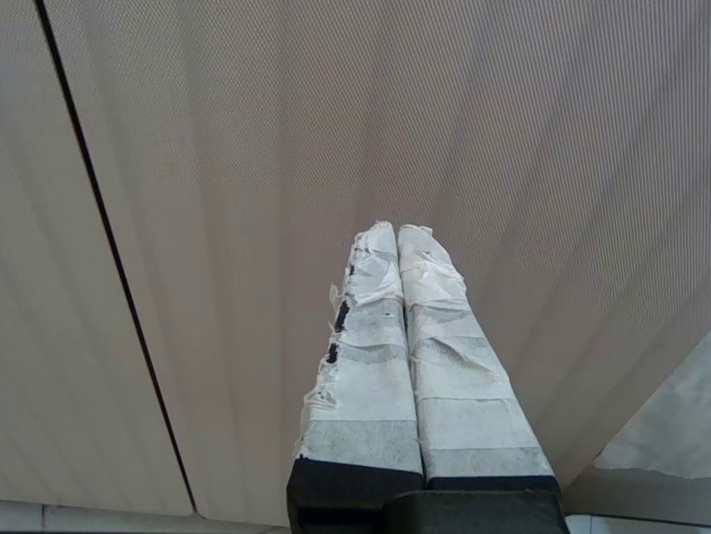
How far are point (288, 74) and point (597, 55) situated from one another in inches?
5.62

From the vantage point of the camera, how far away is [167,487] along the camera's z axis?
1.889ft

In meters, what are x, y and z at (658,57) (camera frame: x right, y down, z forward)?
(0.138, -0.095, 0.233)

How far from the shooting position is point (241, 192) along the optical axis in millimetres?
290

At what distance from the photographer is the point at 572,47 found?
0.758ft

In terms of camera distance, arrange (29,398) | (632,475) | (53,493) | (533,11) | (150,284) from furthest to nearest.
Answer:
(53,493), (632,475), (29,398), (150,284), (533,11)

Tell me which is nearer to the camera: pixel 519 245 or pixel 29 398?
pixel 519 245

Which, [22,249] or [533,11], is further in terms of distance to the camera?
[22,249]

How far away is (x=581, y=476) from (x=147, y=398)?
44.2 cm

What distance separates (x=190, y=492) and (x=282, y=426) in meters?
0.21

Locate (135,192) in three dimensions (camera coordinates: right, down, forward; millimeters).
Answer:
(-126, -43, 293)

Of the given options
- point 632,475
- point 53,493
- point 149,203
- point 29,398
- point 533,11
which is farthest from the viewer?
point 53,493

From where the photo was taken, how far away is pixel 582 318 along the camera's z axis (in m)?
0.35

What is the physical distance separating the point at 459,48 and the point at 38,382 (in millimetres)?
425

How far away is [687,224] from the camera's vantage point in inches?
11.58

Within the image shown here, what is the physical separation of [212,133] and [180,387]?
24.2 cm

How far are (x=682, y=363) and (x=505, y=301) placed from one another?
18.9cm

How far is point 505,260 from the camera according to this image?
0.32 meters

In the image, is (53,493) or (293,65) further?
(53,493)

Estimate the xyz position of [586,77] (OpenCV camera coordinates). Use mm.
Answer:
(108, -89, 240)

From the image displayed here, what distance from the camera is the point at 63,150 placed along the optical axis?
0.28 meters

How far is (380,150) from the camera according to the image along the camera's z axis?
0.27m

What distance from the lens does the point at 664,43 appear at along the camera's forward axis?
0.23 metres
